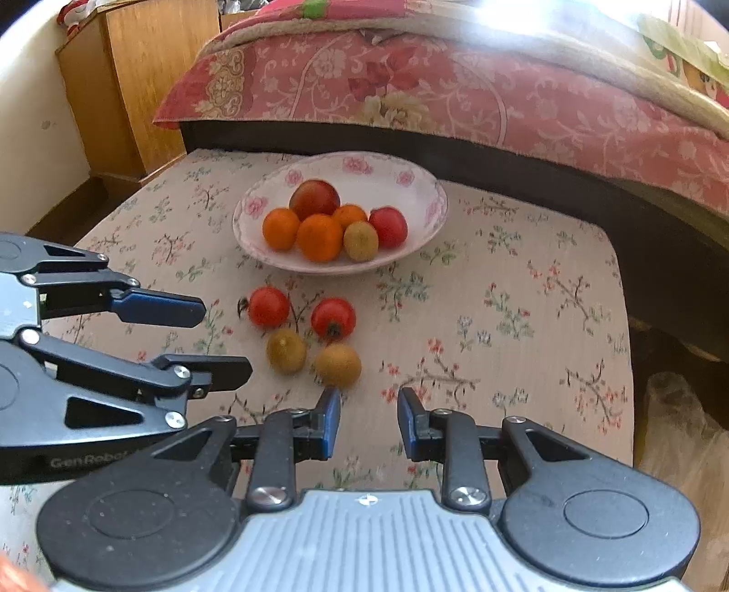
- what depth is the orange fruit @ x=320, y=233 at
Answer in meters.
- 0.239 meters
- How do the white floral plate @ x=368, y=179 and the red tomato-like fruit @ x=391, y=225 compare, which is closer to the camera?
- the red tomato-like fruit
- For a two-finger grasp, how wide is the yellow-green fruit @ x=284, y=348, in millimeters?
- 24 millimeters
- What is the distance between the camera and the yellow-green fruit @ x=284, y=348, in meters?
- 0.196 meters
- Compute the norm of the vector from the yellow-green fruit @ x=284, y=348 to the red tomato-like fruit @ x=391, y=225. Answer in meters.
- 0.122 meters
